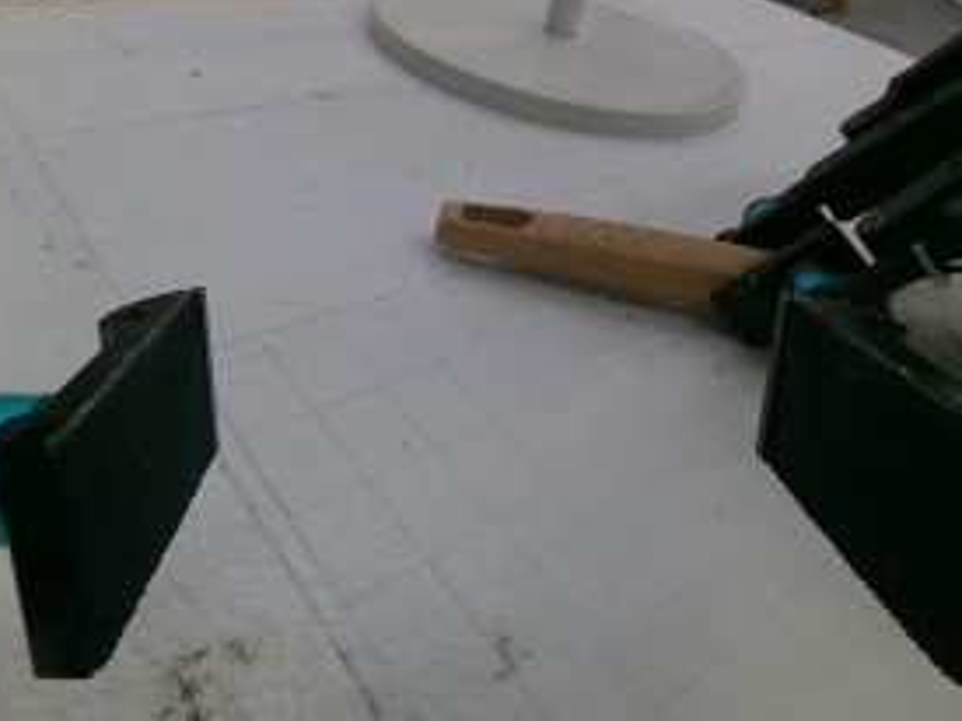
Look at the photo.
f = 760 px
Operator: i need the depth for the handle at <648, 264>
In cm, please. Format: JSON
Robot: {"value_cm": 24.4}
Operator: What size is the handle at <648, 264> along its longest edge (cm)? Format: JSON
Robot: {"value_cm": 9.5}
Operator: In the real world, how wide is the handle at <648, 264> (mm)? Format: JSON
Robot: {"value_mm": 22}
